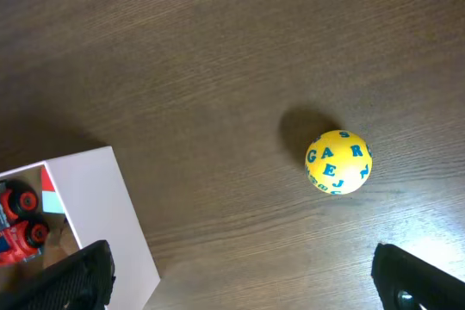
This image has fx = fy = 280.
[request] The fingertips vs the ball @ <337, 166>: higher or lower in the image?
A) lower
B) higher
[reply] A
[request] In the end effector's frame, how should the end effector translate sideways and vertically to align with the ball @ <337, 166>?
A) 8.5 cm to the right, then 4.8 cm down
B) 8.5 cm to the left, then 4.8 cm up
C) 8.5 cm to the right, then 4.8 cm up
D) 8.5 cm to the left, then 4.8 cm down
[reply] A
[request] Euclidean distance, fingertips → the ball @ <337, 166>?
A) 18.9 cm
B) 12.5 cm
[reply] A
